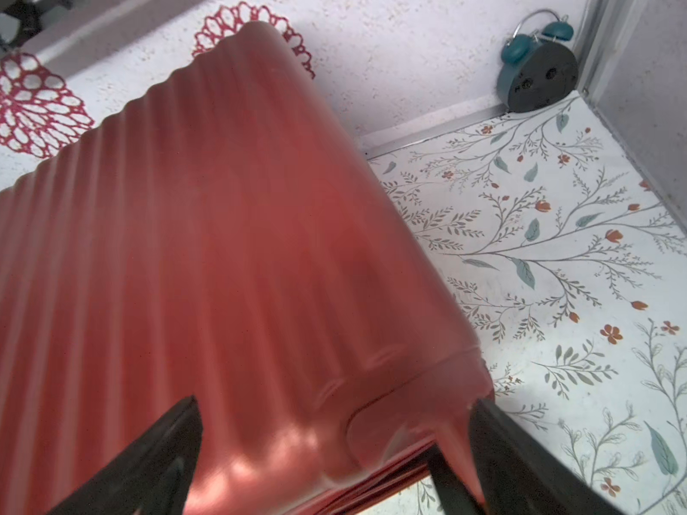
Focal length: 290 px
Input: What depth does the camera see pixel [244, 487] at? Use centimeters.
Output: In this image, the depth of pixel [244, 487] is roughly 13.3 centimeters.
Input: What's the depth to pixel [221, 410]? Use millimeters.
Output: Seen from the camera, pixel [221, 410] lies at a depth of 146 millimeters.
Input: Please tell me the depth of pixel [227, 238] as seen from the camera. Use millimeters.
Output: The camera is separated from pixel [227, 238] by 174 millimeters.
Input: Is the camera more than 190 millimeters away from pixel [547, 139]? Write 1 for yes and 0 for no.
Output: 1
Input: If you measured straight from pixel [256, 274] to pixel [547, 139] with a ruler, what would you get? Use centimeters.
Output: Measured point to point, pixel [256, 274] and pixel [547, 139] are 44.1 centimeters apart.
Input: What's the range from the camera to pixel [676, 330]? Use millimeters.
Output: From where the picture was taken, pixel [676, 330] is about 281 millimeters away.
